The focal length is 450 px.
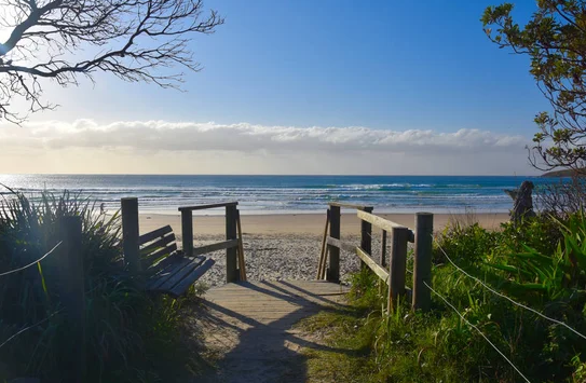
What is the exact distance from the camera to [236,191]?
49597 millimetres

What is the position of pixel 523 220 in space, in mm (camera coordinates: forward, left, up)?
(6654, -3396, -428)

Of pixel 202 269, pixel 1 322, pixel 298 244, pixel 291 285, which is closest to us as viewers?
pixel 1 322

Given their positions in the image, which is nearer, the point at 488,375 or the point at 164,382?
the point at 488,375

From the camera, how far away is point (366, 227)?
6.55 metres

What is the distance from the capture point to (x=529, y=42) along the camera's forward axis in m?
5.02

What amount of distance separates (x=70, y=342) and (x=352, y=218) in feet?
71.1

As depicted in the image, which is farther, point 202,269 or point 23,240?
point 202,269

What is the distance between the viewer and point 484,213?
88.2 ft

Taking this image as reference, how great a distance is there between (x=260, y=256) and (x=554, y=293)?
30.6ft

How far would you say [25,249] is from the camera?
144 inches

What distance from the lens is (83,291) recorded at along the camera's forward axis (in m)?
3.07

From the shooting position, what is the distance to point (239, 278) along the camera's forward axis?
798 centimetres

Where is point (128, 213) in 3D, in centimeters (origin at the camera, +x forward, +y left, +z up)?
(424, 155, -20)

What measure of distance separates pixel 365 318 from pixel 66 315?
3180 millimetres

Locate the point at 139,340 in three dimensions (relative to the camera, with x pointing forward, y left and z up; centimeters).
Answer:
(358, 122, -119)

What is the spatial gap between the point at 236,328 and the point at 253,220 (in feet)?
58.5

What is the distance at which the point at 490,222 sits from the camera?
2089cm

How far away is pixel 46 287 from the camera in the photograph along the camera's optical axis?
3410mm

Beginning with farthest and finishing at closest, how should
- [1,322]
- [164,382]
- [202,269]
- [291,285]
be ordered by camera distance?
[291,285], [202,269], [164,382], [1,322]

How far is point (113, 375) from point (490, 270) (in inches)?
135

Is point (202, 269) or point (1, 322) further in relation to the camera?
point (202, 269)

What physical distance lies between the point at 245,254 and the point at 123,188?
48112mm
